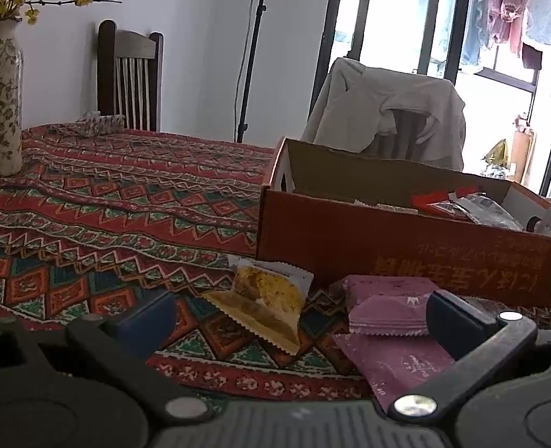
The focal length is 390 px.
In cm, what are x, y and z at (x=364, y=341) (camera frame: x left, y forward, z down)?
(-4.9, 21.2, 6.7)

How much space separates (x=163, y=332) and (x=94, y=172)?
41.2 cm

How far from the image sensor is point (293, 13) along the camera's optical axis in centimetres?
180.7

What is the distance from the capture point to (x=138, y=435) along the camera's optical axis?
2.08 inches

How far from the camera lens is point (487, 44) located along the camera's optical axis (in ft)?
7.495

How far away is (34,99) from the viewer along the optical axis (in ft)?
2.018

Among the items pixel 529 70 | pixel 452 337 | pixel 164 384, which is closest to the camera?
pixel 164 384

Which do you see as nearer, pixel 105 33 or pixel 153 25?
pixel 105 33

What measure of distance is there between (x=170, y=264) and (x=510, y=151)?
4253 millimetres

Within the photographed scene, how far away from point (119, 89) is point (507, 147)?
12.947 ft

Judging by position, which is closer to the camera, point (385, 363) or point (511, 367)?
point (511, 367)

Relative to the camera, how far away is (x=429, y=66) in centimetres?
197.8

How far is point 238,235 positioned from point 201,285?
3.83 inches

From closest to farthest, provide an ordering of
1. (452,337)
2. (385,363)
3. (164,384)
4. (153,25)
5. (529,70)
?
(164,384), (452,337), (385,363), (153,25), (529,70)

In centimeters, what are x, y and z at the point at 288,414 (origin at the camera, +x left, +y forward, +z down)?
(-0.2, 6.0, 3.2)

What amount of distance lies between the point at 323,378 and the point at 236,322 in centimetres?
6.8

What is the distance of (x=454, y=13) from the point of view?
6.026ft

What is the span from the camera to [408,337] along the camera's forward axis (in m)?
0.214

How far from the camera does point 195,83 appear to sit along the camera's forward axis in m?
1.781

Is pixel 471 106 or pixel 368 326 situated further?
pixel 471 106

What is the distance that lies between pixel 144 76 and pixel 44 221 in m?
0.895

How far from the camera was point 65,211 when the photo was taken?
1.141ft

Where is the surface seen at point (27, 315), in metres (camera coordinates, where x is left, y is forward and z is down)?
(0.154, 0.204, 0.059)
